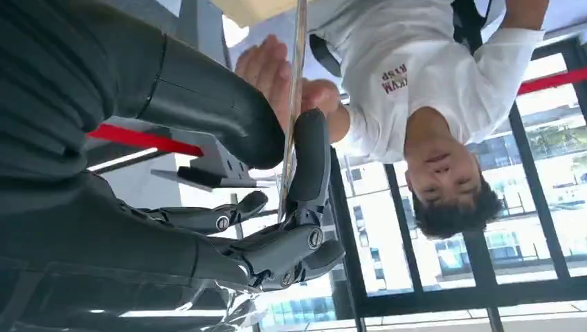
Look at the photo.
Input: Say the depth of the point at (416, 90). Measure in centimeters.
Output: 73
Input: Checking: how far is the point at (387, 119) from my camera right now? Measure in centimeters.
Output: 75
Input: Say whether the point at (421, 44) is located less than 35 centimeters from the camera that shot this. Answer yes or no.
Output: No
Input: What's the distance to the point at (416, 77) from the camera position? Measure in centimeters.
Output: 72
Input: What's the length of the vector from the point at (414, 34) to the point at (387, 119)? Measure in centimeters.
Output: 21
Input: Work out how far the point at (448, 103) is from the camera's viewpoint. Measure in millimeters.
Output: 705
